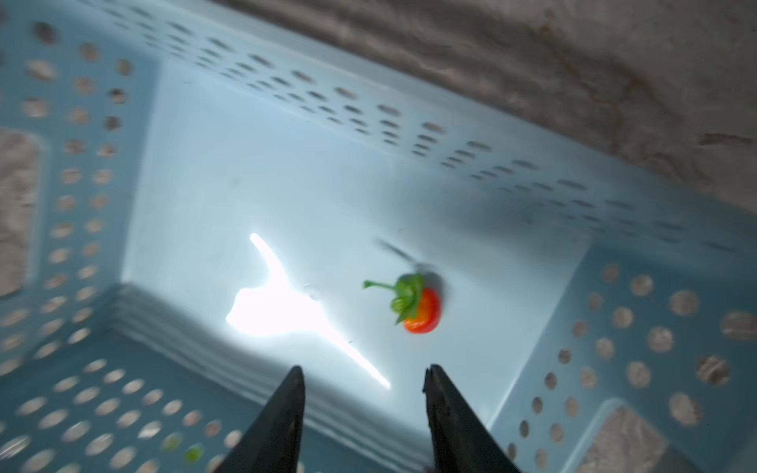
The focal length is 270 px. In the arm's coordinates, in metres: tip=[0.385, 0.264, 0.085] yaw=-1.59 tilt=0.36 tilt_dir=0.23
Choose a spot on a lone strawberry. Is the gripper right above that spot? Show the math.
Lone strawberry: pixel (419, 311)
Going straight down, the gripper lands at: (381, 306)
Gap right in the picture ≈ 0.022 m
Gap up in the picture ≈ 0.003 m
Picture right, in the arm's axes = (cos(yaw), sin(yaw)) = (cos(-1.59), sin(-1.59)) = (-0.019, -1.000)
Picture up, in the arm's axes = (-sin(yaw), cos(yaw)) = (1.000, -0.019)
Move = gap right × picture right + gap up × picture up = 0.022 × (-0.019, -1.000) + 0.003 × (1.000, -0.019) = (0.003, -0.022) m
Goal = tip + move = (0.385, 0.264) + (0.003, -0.022) = (0.388, 0.242) m
Distance to move = √(0.003² + (-0.022)²) = 0.022 m
Lined up (within 0.02 m)? 0.022 ≥ 0.02, so no
